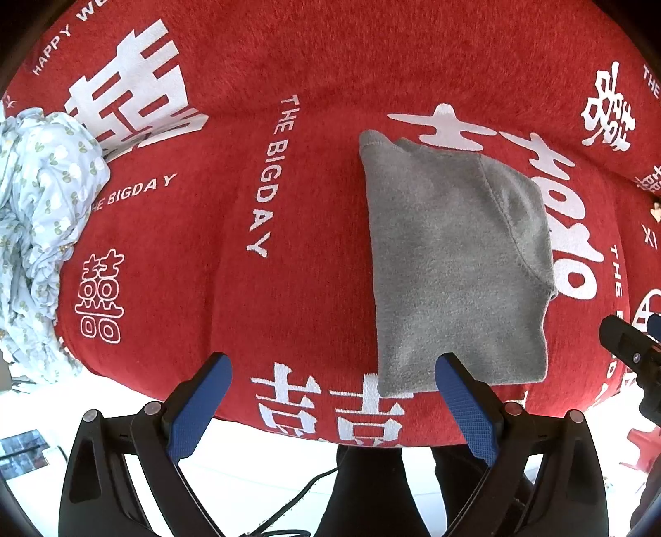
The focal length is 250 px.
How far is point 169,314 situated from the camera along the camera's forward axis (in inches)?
13.72

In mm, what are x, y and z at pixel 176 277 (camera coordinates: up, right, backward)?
(7, -249, -355)

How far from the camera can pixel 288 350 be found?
31.2 centimetres

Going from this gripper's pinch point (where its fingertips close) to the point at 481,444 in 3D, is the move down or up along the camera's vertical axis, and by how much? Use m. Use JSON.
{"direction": "down", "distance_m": 0.022}

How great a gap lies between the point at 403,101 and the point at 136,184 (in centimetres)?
53.4

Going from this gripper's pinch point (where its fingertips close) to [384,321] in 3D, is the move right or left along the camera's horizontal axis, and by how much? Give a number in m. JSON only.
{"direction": "right", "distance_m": 0.054}

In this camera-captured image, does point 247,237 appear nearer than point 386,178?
No

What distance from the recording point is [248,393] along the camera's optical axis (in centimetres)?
32.6

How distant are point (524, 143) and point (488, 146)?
0.103 metres

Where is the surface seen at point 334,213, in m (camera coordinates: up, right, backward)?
(0.090, 0.003, -0.328)

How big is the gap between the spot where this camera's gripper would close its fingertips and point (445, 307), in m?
0.162

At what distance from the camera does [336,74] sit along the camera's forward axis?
297mm

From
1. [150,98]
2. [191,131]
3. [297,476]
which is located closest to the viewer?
[150,98]

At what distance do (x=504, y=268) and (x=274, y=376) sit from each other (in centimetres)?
31.3

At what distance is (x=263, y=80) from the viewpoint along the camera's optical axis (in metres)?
0.314

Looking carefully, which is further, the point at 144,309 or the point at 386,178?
the point at 144,309

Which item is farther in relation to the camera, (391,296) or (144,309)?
(144,309)

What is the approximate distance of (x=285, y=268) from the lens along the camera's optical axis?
0.326 m

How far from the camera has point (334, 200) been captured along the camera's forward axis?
33.2 cm

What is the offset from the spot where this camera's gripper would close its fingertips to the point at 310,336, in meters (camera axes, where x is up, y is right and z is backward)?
(-0.032, -0.026, -0.178)

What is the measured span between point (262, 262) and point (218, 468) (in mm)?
1250

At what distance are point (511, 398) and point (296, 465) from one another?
101.5 cm

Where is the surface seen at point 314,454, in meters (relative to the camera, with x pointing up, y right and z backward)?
(-0.741, -0.075, -0.918)

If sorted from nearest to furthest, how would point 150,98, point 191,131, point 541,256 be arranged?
1. point 541,256
2. point 150,98
3. point 191,131

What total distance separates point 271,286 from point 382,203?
0.173 metres

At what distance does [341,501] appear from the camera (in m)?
0.290

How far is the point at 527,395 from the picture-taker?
0.857ft
